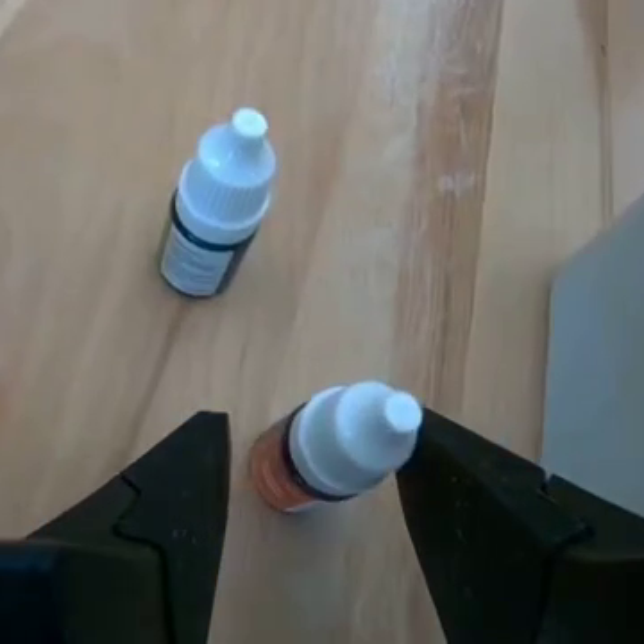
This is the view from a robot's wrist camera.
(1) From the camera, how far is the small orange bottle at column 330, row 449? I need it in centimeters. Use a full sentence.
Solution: The small orange bottle at column 330, row 449 is at a depth of 8.9 cm.
